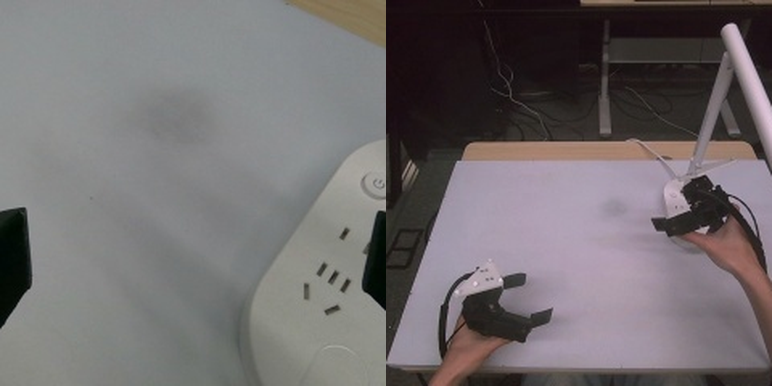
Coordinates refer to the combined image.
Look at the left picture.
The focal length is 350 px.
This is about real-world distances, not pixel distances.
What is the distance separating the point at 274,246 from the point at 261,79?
13.3 cm

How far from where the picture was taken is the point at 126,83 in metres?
0.268

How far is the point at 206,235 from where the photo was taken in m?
0.216

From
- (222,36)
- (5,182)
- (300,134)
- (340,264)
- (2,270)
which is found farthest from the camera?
(222,36)

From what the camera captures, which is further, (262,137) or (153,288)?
(262,137)

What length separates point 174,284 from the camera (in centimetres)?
20.2

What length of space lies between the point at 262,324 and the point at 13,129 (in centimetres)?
21.2

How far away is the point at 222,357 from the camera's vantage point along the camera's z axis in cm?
18.6

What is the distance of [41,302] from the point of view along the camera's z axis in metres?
0.194

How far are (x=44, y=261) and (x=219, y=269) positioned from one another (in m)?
0.105

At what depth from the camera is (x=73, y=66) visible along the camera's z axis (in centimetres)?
27.5

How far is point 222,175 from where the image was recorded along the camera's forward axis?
0.234m

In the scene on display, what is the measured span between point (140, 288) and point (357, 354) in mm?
111

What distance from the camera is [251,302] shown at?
172mm

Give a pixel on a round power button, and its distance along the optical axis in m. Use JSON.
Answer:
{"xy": [376, 185], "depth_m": 0.200}

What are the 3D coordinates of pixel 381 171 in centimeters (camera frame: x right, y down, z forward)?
(10.6, -1.2, 20.7)

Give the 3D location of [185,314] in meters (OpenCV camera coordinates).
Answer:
(-0.004, 0.068, 0.195)

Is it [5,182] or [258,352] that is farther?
[5,182]
